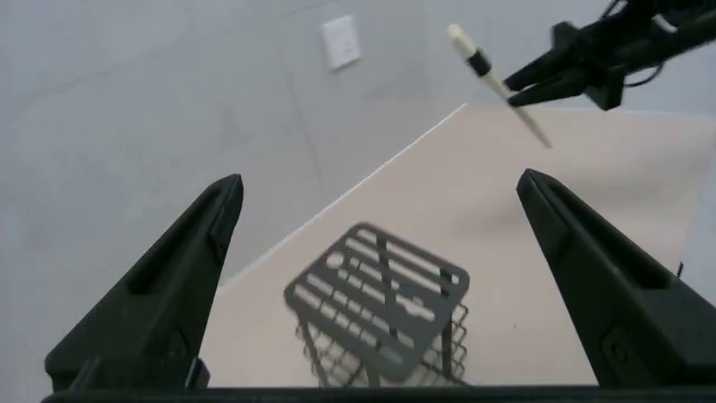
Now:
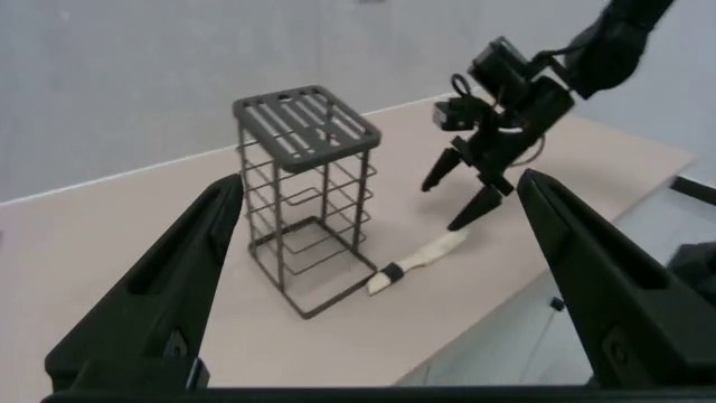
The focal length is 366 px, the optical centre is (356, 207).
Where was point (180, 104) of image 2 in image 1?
hidden
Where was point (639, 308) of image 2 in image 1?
on the gripper
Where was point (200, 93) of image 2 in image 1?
hidden
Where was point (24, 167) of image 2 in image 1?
out of view
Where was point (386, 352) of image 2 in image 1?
out of view
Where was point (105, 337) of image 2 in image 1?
on the gripper
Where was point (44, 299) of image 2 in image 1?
out of view
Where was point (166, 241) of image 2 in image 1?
on the gripper
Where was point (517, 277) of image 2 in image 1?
hidden
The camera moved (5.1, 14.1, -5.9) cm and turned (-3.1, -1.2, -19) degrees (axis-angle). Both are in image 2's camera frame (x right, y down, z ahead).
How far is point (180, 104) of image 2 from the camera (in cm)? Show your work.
Match in image 1: hidden, so can't triangulate
Estimated depth: about 68.4 cm
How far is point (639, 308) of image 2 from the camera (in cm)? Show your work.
Match in image 1: it moves with the camera, so can't triangulate
Estimated depth: about 7.3 cm
